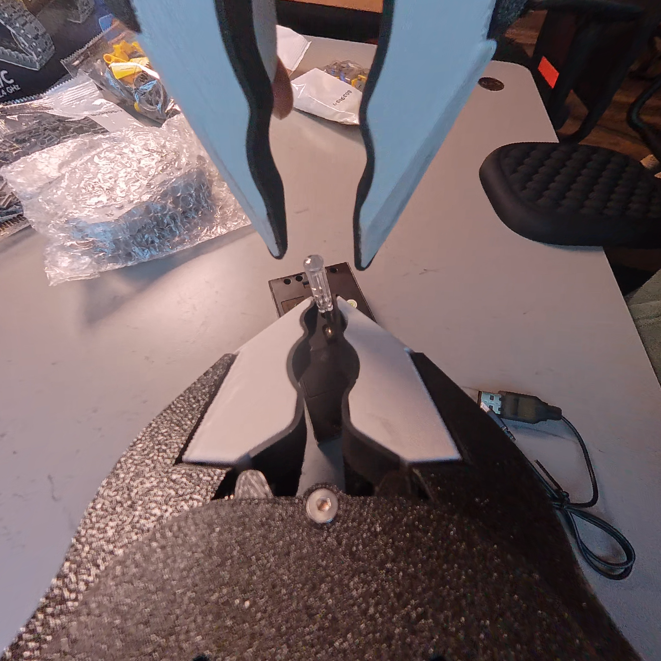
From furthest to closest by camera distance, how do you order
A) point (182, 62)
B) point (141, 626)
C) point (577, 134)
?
point (577, 134), point (182, 62), point (141, 626)

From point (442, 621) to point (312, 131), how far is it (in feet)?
1.22

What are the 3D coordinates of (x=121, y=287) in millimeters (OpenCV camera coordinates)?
(-151, -31, 200)

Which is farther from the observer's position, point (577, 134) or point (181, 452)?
point (577, 134)

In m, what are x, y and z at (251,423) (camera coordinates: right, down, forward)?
(-0.021, 0.024, 0.072)

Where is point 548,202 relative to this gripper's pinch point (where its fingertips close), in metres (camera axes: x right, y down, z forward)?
(0.188, -0.096, 0.087)

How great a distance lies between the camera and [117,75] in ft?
0.88

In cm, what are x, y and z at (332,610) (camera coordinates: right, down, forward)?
(0.0, 4.1, 4.0)

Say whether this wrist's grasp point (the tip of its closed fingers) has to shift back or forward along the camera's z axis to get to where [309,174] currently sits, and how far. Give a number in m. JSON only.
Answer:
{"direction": "forward", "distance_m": 0.117}

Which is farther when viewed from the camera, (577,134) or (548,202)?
(577,134)

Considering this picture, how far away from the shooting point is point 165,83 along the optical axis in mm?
66

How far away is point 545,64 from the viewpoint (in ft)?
3.14

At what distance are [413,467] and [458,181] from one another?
0.983ft

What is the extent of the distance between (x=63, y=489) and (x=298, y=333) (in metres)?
0.15

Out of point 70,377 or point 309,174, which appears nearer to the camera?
point 70,377

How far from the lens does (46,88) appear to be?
0.32 metres

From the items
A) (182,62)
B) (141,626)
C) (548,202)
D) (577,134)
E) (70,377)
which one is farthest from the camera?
(577,134)

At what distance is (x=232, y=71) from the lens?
6.2 centimetres

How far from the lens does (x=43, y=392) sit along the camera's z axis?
16.4 cm

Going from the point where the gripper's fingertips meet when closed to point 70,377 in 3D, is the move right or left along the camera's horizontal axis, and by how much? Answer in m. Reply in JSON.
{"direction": "left", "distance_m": 0.159}

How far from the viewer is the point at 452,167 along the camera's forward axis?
288 millimetres

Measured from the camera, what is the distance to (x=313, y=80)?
30.1 cm

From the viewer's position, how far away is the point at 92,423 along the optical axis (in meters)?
0.16

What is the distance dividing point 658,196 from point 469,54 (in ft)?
1.16

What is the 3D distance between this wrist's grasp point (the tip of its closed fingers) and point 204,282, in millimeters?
110

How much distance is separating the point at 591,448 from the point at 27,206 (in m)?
0.40
